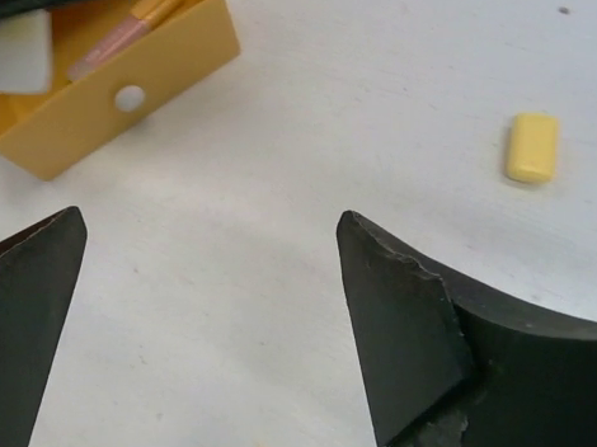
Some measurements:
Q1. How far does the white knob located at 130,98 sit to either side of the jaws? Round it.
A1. Left 7cm.

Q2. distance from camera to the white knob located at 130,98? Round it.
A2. 35cm.

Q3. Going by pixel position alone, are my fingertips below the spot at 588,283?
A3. No.

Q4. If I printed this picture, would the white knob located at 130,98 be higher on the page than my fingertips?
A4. Yes.

